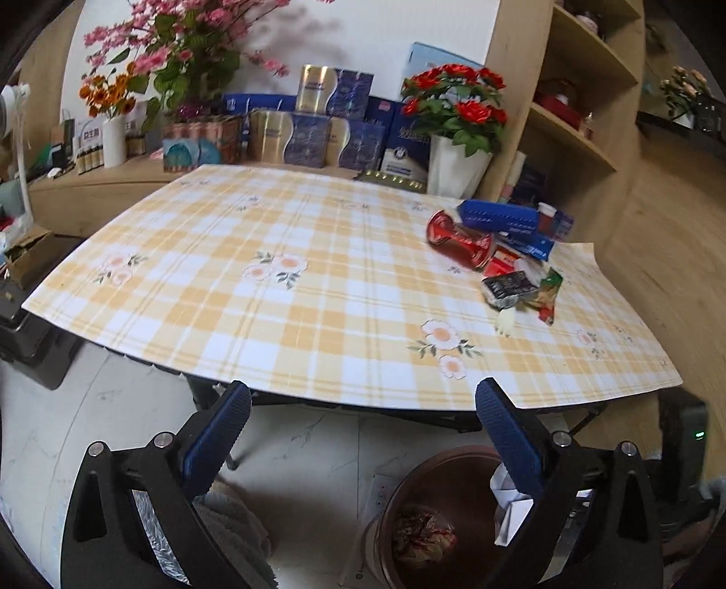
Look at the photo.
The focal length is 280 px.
* **point (351, 340) vs point (580, 265) farther:** point (580, 265)
* **camera-to-point (387, 433) distance:** 67.4cm
* **more distant of point (157, 211) / point (495, 336):** point (157, 211)
* **farther of point (163, 352) and point (314, 298):** point (314, 298)
* **point (495, 336) → point (387, 433) length:** 51.3cm
